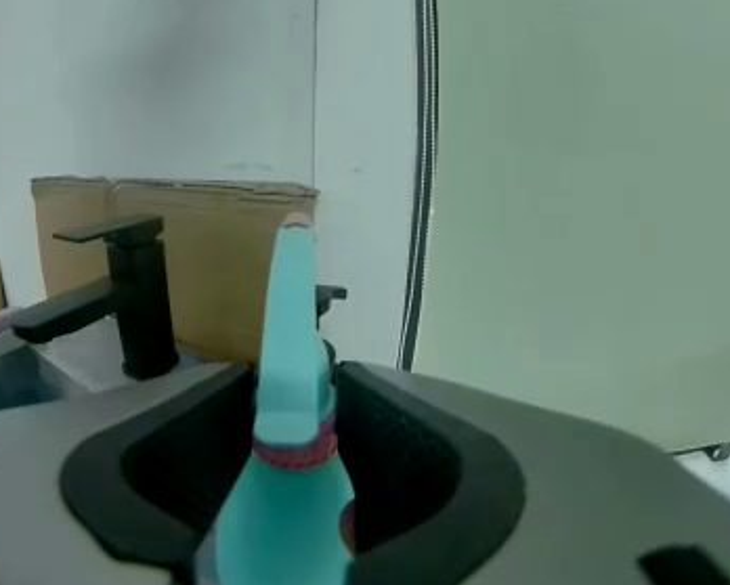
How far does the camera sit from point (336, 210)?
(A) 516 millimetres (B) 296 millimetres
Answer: B
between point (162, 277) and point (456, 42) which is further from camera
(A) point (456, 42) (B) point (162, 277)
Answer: A
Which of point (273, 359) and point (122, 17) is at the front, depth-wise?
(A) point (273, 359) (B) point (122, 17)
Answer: A
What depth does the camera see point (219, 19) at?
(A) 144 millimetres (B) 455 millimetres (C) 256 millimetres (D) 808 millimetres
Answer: C
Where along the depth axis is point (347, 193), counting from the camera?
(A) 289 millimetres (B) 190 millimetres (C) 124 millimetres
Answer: A
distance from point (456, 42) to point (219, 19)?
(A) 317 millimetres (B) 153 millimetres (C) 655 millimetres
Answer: A
